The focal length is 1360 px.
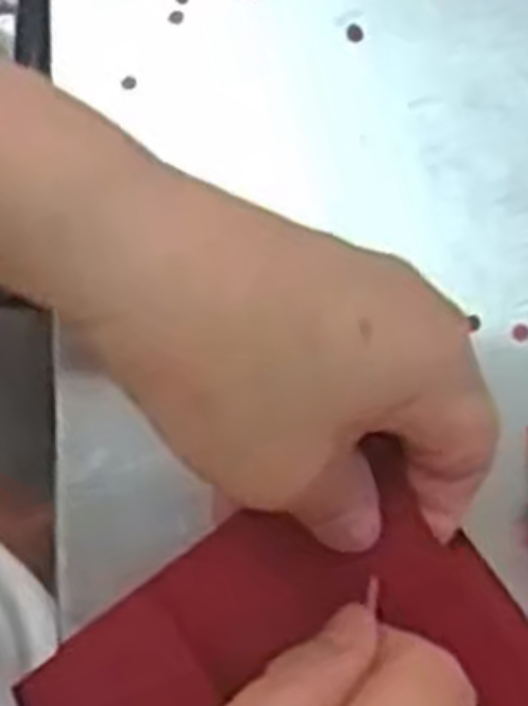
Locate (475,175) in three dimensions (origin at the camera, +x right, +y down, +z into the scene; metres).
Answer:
(0.063, -0.053, 0.400)

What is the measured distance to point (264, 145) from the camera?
1.316 ft

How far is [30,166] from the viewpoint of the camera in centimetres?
27.1

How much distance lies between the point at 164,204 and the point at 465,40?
15.8 cm

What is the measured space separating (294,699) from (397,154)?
0.163 metres

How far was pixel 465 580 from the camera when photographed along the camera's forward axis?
13.46 inches

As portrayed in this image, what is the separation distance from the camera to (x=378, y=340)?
29.4 centimetres

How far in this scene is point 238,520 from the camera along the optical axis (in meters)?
0.357

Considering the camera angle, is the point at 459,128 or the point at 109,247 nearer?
the point at 109,247

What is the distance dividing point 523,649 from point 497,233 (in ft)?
0.401

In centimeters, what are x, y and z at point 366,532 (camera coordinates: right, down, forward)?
(2.5, 4.4, 34.1)

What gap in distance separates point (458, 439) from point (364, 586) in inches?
1.97

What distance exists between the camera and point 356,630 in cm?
33.0

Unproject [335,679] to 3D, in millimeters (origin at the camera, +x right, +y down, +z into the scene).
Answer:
(16, 73, 317)

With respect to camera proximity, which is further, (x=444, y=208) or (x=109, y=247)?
(x=444, y=208)

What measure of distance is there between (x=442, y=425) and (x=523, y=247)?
0.106m

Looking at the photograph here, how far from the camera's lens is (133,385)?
28.4 cm

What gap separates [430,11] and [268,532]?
0.167 m

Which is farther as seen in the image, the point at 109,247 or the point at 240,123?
the point at 240,123

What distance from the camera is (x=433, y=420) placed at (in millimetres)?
308

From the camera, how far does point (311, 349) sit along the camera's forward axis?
0.942ft
